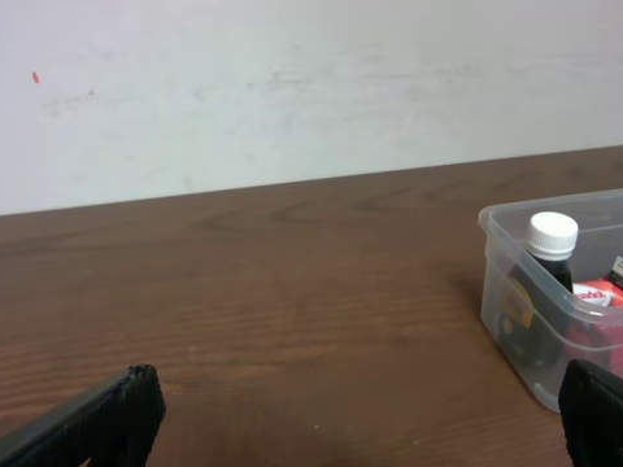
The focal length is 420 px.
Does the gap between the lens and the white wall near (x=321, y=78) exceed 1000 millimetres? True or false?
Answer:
False.
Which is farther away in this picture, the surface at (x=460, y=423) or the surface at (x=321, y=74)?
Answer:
The surface at (x=321, y=74).
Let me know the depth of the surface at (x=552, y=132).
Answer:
~650 millimetres.
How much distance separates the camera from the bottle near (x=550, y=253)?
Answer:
~254 millimetres.
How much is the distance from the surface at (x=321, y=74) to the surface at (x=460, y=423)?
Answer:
~451 millimetres.
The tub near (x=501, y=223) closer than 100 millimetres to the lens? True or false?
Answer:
False.
